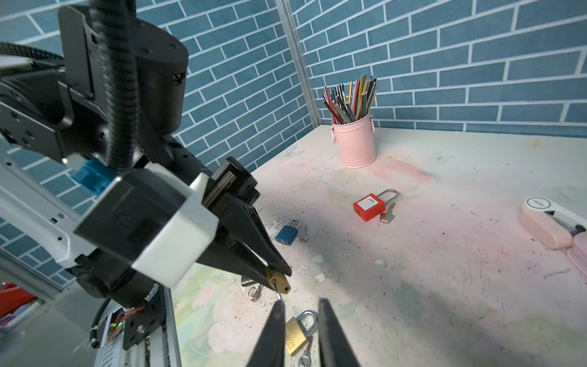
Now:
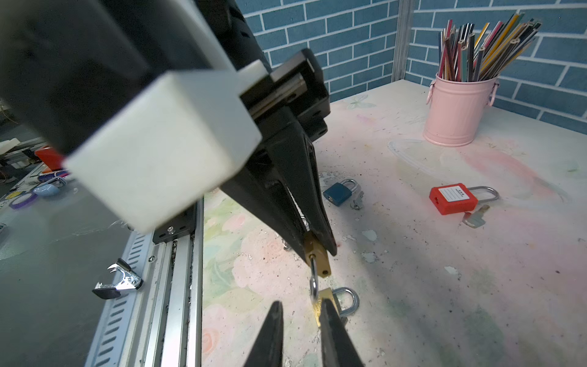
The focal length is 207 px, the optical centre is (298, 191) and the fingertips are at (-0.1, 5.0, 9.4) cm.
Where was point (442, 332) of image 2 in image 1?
[382, 313]
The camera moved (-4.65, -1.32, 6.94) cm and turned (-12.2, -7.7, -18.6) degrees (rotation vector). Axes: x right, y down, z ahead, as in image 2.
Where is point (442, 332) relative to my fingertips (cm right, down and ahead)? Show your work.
In image 1: (382, 313)
Lens distortion: small
Corrected for the turn = (382, 313) rotated by (12.2, 7.7, 18.6) degrees = (370, 287)
Shift in x = 370 - 442 = -72 px
Pixels from centre = 370 - 298 = 72 px
Depth = (focal length · move right - pixels from centre · move ahead) / shift = (207 · (-4.65) - 72 · 6.94) / (-72) = (-962.55 - 499.68) / (-72) = -1462.23 / (-72) = 20.3 cm
Right of the camera ≈ 14.2 cm
Down from the camera ≈ 12.9 cm
Offset = (right, down, depth) - fingertips = (14.2, 12.9, 20.3) - (-0.1, 5.0, 9.4) = (14.3, 7.9, 10.9) cm
Would closing now pinch that exact spot? no
